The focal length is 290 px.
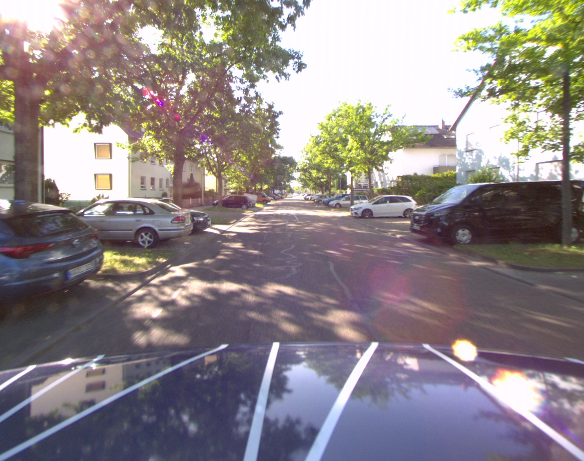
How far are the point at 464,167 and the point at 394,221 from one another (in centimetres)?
917

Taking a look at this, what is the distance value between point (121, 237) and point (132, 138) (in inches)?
812

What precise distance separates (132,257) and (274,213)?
17.1 metres

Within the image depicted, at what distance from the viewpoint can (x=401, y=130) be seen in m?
20.6

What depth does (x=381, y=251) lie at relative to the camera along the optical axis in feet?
29.2

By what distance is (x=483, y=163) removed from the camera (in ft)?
67.1

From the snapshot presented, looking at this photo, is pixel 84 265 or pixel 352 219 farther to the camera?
pixel 352 219

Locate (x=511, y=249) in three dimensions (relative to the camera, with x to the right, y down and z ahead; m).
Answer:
(6.02, 0.47, 8.50)

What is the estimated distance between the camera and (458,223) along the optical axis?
8887 mm

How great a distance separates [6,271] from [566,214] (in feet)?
35.3

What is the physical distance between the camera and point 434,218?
9.23m

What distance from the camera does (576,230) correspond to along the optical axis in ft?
29.8

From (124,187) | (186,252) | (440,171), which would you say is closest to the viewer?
(186,252)

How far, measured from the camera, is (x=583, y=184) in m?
14.0

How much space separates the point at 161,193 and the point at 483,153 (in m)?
30.5

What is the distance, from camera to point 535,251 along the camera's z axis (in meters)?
8.35

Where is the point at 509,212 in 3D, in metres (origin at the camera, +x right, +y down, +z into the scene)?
(6.35, -0.57, 8.92)

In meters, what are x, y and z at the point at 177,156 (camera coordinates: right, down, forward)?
(-6.13, -3.95, 14.84)

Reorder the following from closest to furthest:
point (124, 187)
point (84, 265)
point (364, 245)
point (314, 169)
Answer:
point (84, 265) < point (364, 245) < point (124, 187) < point (314, 169)

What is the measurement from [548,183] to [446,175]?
12.8 metres

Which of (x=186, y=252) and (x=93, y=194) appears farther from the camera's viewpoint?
(x=93, y=194)

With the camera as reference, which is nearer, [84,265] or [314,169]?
[84,265]

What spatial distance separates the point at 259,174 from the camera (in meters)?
45.6
